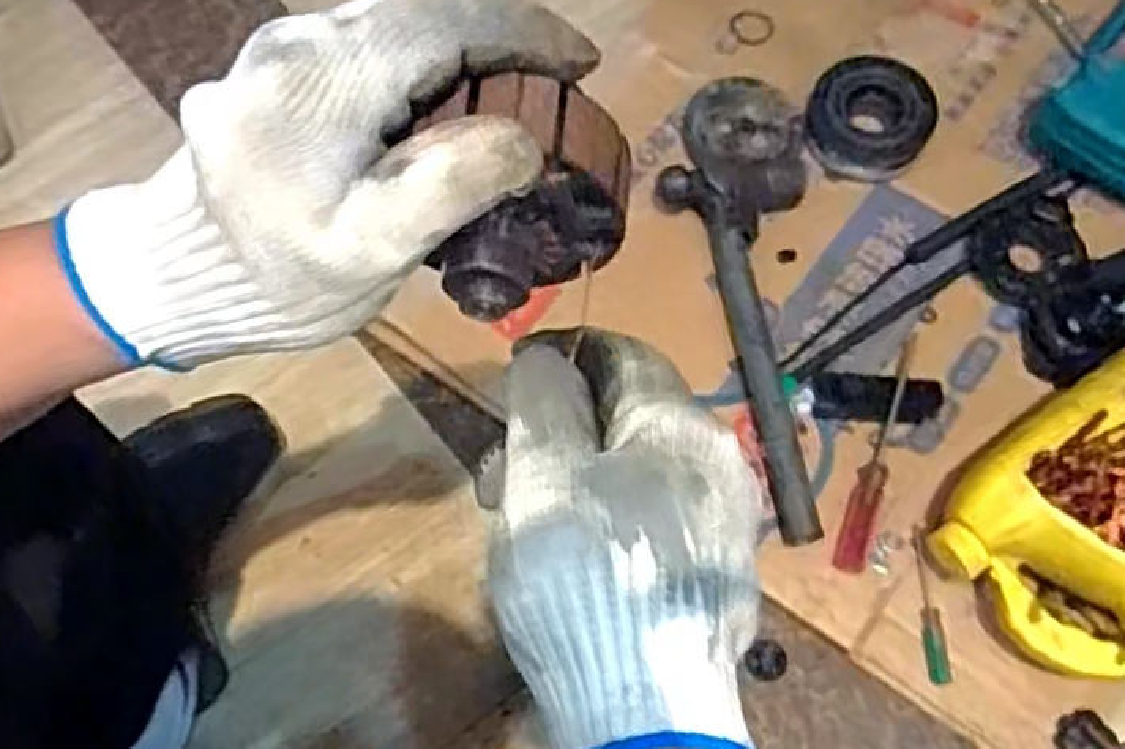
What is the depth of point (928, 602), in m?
0.772
